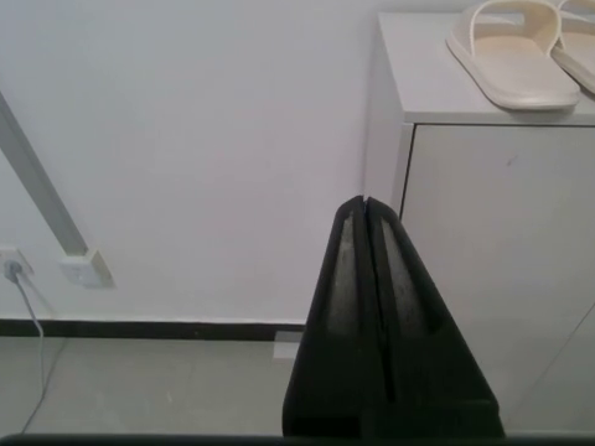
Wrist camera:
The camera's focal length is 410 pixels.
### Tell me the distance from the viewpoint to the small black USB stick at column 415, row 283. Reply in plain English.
I don't see the small black USB stick anywhere in the frame.

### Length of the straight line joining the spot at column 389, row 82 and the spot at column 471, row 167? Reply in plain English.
I get 3.7 inches.

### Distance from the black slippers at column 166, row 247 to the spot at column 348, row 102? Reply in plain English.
I can't see the black slippers here.

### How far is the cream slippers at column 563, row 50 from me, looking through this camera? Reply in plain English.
11.6 inches, roughly.

